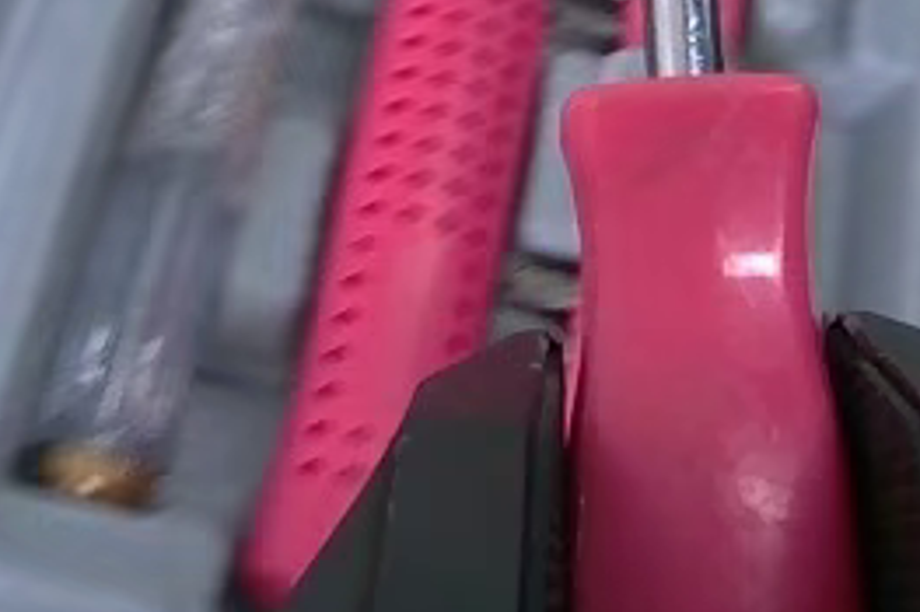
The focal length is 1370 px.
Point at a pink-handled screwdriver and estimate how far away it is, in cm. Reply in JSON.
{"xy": [453, 68], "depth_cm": 17.9}
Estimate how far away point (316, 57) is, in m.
0.183
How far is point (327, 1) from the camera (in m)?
0.186
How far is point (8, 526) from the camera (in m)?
0.150
